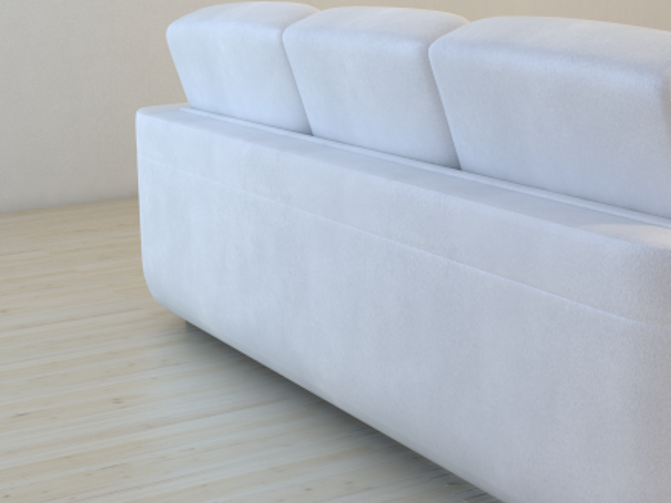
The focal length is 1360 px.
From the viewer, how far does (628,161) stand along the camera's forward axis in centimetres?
203

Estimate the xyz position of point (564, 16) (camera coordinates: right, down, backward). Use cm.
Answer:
(109, -112, -638)

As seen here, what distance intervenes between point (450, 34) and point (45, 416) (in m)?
1.25

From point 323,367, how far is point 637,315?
3.22 feet

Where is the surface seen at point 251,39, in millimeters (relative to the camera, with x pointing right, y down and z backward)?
(-189, -477, -3029)

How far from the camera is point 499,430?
2241mm

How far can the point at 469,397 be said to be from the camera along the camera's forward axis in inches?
90.9

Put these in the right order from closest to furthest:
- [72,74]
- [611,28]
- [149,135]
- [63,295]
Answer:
[611,28] < [149,135] < [63,295] < [72,74]

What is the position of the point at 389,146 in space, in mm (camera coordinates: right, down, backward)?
(106, -208, -2678)

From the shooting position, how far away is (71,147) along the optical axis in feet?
17.4

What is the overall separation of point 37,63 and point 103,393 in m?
2.40

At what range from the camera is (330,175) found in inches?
104

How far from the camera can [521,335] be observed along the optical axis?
2152 millimetres

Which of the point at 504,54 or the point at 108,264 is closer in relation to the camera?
the point at 504,54

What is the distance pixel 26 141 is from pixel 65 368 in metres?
2.13

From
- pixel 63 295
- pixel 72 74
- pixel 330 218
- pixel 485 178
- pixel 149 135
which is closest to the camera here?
pixel 485 178

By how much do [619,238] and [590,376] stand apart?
8.7 inches

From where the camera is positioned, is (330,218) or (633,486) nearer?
(633,486)

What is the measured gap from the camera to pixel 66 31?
5218 millimetres

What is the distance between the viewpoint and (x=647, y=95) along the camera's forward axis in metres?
1.93

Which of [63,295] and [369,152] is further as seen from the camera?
[63,295]

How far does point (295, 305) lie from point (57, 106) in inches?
106

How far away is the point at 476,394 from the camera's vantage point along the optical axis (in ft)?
7.50
